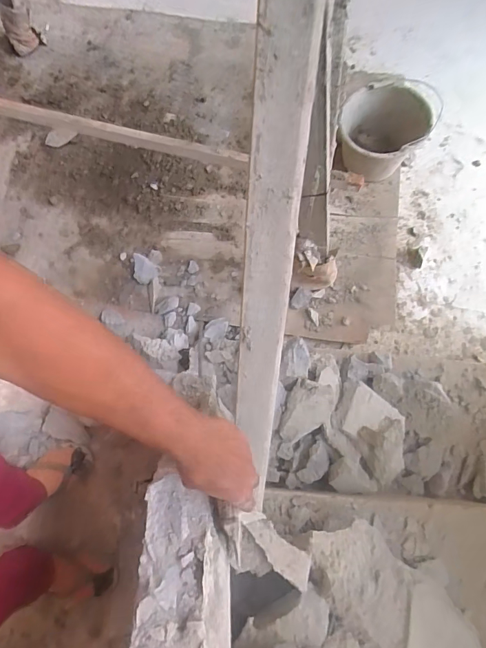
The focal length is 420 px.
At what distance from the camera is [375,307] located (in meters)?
1.268

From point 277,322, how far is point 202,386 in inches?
11.47

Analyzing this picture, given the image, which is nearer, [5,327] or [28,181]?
[5,327]

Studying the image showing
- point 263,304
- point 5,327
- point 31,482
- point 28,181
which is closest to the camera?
point 5,327

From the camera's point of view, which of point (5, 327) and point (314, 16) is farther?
point (314, 16)

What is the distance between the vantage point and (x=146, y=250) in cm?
135.4

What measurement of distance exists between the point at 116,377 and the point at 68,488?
0.891 meters

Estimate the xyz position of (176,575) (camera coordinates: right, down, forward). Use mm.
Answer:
(-79, 300, 499)

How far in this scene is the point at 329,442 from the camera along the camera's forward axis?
0.919 metres

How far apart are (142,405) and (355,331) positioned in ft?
3.080

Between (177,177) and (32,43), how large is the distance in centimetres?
80.4

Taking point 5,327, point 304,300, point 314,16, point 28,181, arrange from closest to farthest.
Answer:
point 5,327 → point 314,16 → point 304,300 → point 28,181

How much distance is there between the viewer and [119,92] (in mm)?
1543

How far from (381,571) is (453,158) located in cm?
134.3

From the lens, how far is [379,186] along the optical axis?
1.410m

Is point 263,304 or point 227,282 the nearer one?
point 263,304

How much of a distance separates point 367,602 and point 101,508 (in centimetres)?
72.2

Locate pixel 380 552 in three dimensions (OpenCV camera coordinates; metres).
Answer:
(0.236, 0.393, 0.718)

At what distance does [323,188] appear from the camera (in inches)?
35.38

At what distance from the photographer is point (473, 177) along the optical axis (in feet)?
4.686

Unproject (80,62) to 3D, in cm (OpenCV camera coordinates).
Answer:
(-63.5, -102.3, 163.6)

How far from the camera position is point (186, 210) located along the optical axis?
1.370 m

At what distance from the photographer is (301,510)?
0.804 meters
